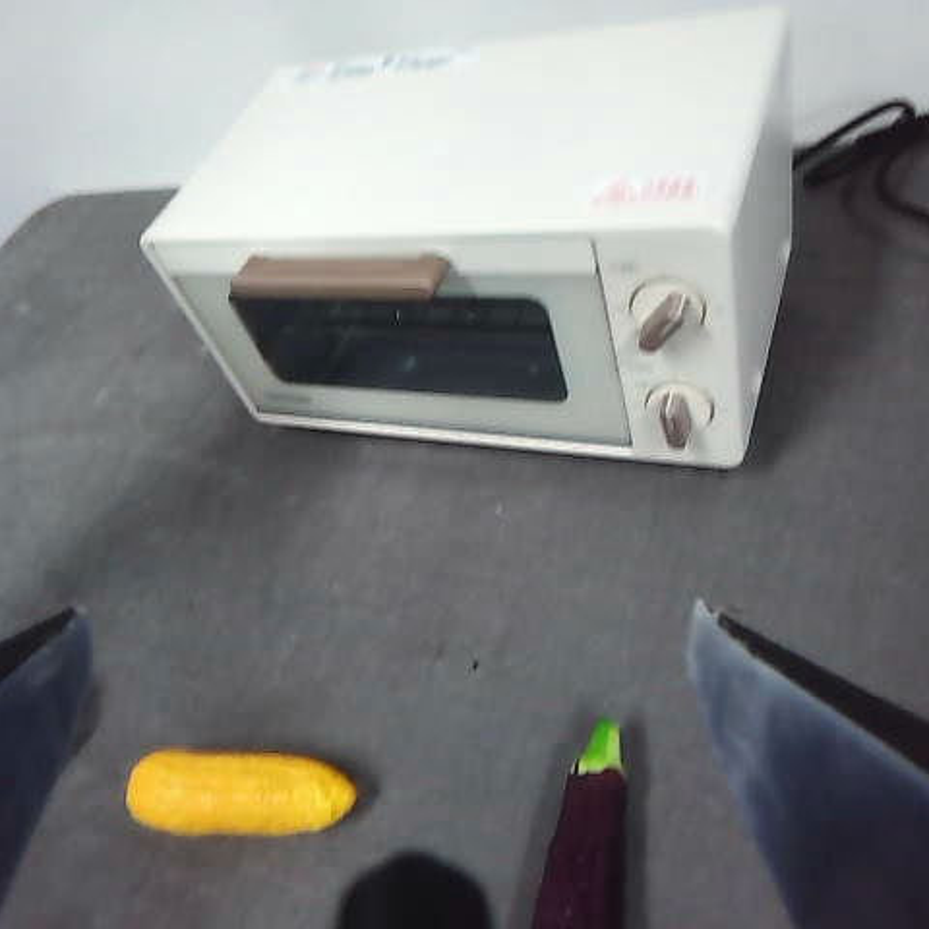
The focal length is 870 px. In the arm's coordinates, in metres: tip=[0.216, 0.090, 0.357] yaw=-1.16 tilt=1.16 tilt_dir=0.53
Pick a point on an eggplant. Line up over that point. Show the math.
Eggplant: pixel (589, 852)
Where the gripper would land: below the image
Error right in the image ~ 0.009 m
Error up in the image ~ 0.080 m
Image right, in the arm's axes = (cos(yaw), sin(yaw)) = (cos(-1.16), sin(-1.16)) = (0.399, -0.917)
Image up, in the arm's axes = (-sin(yaw), cos(yaw)) = (0.917, 0.399)
Move = error right * image right + error up * image up = 0.009 * (0.399, -0.917) + 0.080 * (0.917, 0.399) = (0.077, 0.024) m
New position = tip + move = (0.216, 0.090) + (0.077, 0.024) = (0.293, 0.114) m
Distance to move = sqrt(0.077**2 + 0.024**2) = 0.081 m
Already lined up (within 0.02 m)? 0.081 >= 0.02, so no
